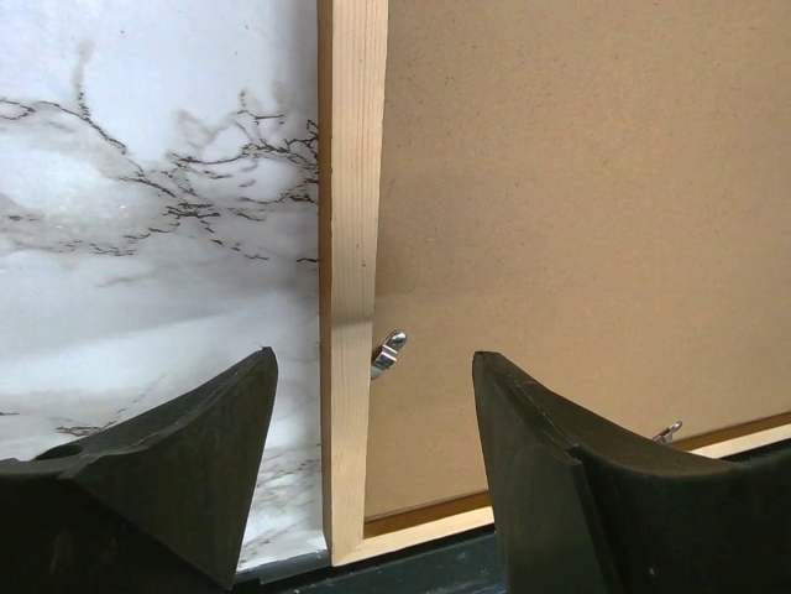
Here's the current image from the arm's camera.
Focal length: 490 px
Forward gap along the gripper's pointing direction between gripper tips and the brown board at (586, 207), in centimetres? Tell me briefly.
7.2 cm or so.
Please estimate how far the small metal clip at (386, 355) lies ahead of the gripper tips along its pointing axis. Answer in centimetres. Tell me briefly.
2.4 cm or so.
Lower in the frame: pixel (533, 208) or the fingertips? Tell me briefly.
The fingertips are lower in the frame.
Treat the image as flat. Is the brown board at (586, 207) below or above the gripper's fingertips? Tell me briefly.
In the image, the brown board at (586, 207) is above the gripper's fingertips.
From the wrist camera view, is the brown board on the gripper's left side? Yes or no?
no
